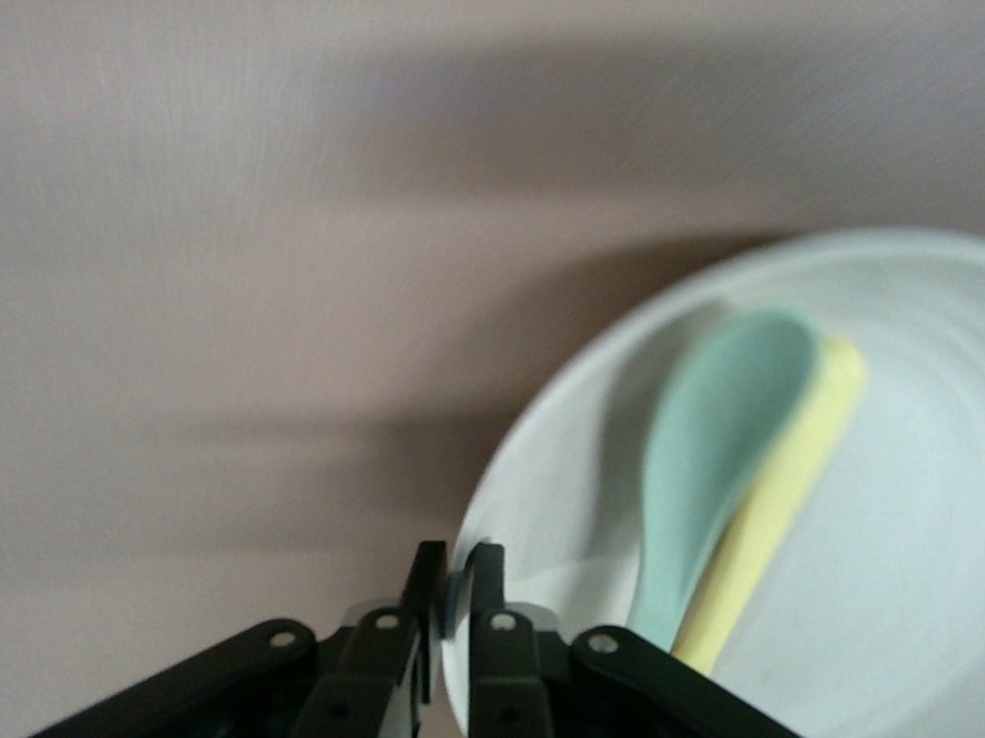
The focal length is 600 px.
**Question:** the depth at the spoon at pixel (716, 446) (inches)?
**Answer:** 6.5 in from the camera.

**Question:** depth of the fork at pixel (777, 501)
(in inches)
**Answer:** Somewhere near 6.8 in.

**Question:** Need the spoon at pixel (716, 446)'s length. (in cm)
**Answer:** About 8.5 cm.

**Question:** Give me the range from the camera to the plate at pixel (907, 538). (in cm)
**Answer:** Estimated at 18.8 cm.

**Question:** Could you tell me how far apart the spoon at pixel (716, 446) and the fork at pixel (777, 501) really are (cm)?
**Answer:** My estimate is 2.7 cm.

